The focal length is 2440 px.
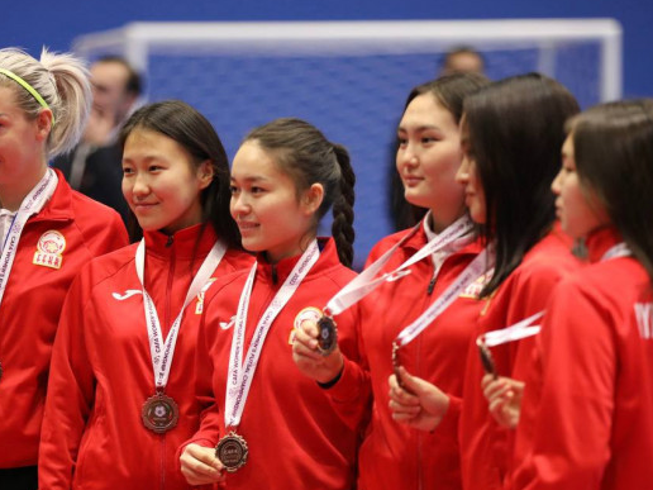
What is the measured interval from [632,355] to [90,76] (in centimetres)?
316

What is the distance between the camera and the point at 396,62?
19222 millimetres

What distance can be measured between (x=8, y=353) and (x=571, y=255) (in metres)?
1.94

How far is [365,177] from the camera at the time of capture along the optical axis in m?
18.7

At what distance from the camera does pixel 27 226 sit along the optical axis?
6447 mm

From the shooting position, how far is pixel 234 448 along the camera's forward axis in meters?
5.70

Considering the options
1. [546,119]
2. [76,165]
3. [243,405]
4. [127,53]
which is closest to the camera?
[546,119]

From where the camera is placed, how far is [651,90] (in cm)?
2001

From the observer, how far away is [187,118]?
6380 millimetres

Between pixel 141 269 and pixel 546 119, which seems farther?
pixel 141 269

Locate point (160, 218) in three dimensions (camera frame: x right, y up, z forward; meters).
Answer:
(-0.43, 0.07, 6.25)

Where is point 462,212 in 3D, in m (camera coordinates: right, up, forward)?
(0.30, 0.07, 5.47)

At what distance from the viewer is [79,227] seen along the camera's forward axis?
21.5 feet

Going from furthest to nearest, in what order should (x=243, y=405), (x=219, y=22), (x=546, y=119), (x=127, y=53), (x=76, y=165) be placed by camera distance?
1. (x=219, y=22)
2. (x=127, y=53)
3. (x=76, y=165)
4. (x=243, y=405)
5. (x=546, y=119)

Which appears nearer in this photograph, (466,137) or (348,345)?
(466,137)

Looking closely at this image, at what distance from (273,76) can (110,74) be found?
658 cm

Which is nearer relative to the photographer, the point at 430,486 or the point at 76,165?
the point at 430,486

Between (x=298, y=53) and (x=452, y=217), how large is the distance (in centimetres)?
1330

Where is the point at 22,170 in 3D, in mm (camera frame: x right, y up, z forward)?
(-805, 198, 6424)

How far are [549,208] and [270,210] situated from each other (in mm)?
1156

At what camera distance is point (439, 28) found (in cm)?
1610

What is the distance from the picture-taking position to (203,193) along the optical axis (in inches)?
255

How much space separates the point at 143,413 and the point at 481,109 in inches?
60.1
